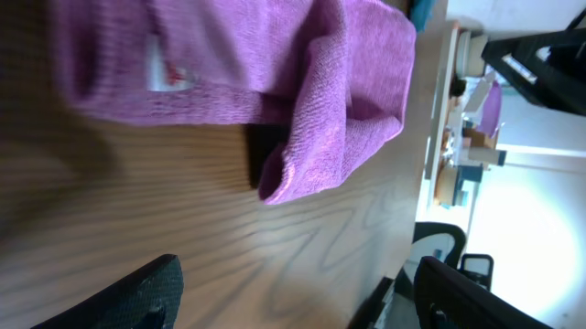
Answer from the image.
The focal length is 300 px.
distance left right from fingers to the small white tag at (169, 78)? Roughly is fine. Write numbers in words. Answer: Five centimetres to the left.
How far forward of the tool tip is the soft lilac cloth at (299, 63), along the tool axis? Roughly is fine. Write numbers in words. Answer: Twelve centimetres.
How deep is the small white tag at (169, 78) relative to the fingertips, in the gripper's pointing direction? Roughly is fine. Write numbers in words. Answer: Five centimetres.
What's the left-right and up-down distance between where the gripper is pointing and the soft lilac cloth at (299, 63)? Roughly is fine. Write numbers in words. Answer: Zero centimetres to the right; five centimetres up.
need the TCP aimed at the small white tag at (169, 78), camera frame up or down? Answer: Up.
